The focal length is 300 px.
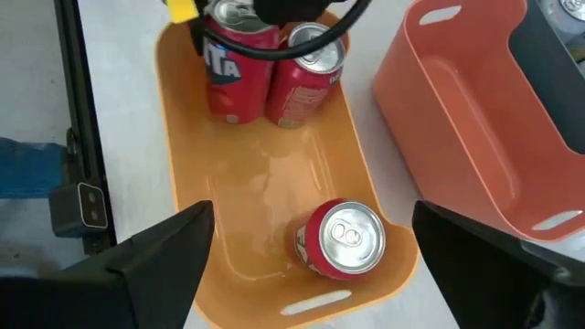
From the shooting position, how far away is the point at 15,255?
991mm

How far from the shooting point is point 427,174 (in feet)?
1.151

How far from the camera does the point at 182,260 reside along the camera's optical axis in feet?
0.261

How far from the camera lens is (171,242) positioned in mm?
73

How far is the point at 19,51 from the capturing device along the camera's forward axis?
1077 mm

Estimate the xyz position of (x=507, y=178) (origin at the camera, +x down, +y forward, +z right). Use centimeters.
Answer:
(1.8, 41.7, 30.4)

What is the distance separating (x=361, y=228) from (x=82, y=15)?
1.375 feet

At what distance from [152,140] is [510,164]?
0.480 m

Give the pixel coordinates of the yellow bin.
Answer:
(183, 137)

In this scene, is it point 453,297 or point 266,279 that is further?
point 266,279

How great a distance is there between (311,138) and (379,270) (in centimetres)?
18.5

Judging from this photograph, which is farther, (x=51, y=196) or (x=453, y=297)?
(x=51, y=196)

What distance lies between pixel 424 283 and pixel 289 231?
17.7 centimetres

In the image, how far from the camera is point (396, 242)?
0.802ft

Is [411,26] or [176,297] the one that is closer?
[176,297]

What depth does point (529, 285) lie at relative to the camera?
6.5 cm

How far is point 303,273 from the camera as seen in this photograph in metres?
0.324

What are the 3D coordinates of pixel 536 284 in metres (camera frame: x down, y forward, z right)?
(0.026, 0.063, 0.052)
